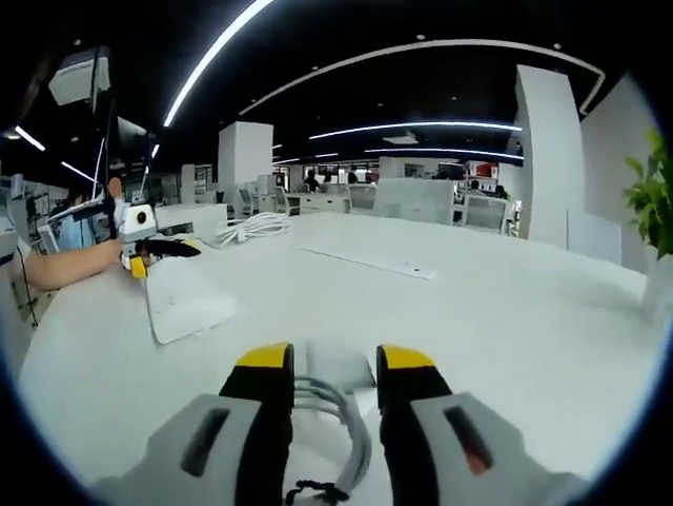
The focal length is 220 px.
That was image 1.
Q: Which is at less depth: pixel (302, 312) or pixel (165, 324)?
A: Looks like pixel (165, 324).
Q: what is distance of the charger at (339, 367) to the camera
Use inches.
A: The depth is 6.1 inches.
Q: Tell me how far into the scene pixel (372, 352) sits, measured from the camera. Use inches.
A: I'd say 6.9 inches.
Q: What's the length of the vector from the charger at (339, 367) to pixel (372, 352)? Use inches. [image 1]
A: Approximately 1.4 inches.
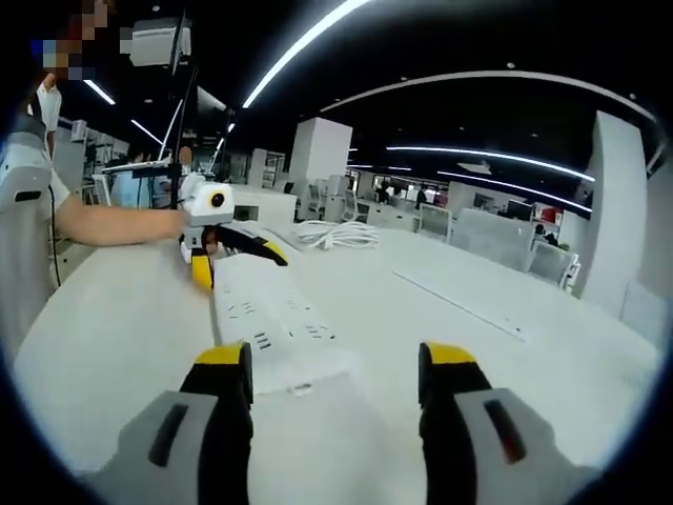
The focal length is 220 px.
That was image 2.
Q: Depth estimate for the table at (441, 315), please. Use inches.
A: Maybe 11.0 inches.
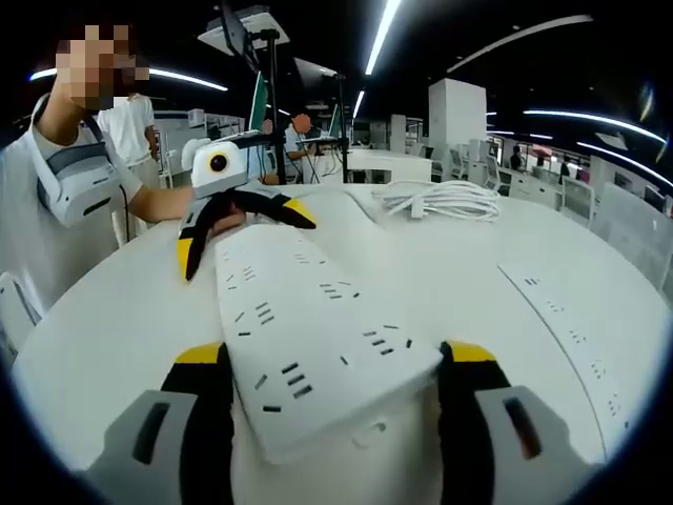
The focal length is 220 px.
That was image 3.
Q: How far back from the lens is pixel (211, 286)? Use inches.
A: 7.6 inches, roughly.
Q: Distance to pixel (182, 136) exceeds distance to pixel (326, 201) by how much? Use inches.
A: Close to 130.0 inches.
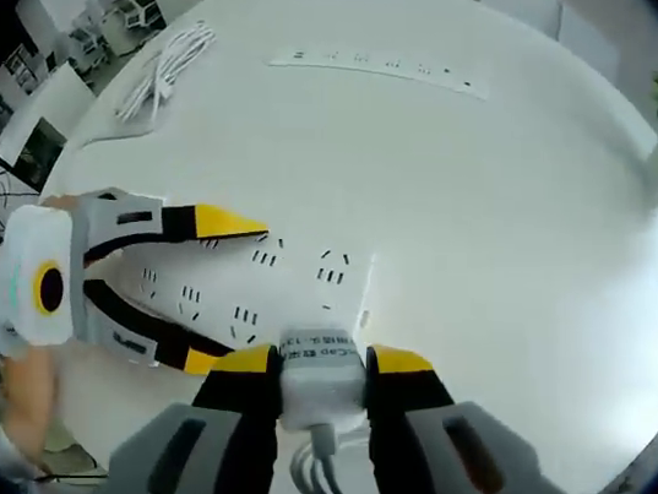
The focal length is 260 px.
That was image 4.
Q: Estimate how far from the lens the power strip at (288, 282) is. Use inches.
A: 6.6 inches.
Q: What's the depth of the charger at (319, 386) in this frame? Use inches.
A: Somewhere near 3.5 inches.
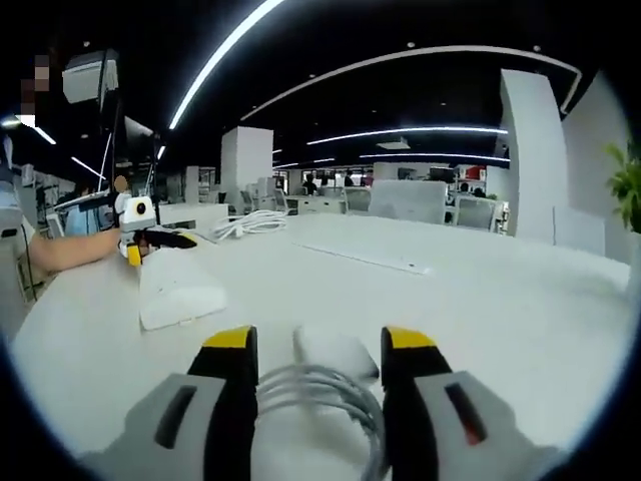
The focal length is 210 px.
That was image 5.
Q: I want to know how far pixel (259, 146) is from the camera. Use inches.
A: 187.0 inches.
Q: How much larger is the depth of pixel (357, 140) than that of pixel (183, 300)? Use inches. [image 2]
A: 204.1 inches, approximately.
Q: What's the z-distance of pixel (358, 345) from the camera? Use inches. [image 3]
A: About 3.7 inches from the camera.
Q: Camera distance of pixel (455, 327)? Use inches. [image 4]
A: Estimated at 7.0 inches.
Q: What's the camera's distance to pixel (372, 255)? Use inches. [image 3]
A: The camera is 9.5 inches from pixel (372, 255).
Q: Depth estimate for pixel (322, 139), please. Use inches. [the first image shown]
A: It's 192.4 inches away.
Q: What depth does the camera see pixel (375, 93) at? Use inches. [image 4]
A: Roughly 9.8 inches.
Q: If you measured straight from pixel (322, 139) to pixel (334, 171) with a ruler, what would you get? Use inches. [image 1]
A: The distance is about 35.5 inches.
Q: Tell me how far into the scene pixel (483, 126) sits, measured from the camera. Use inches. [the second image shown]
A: The depth is 112.3 inches.
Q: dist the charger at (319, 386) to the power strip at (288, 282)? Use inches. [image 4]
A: approx 3.4 inches
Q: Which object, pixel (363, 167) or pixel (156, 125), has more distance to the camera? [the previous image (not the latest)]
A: I think pixel (156, 125).
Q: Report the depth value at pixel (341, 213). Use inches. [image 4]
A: Approximately 8.2 inches.
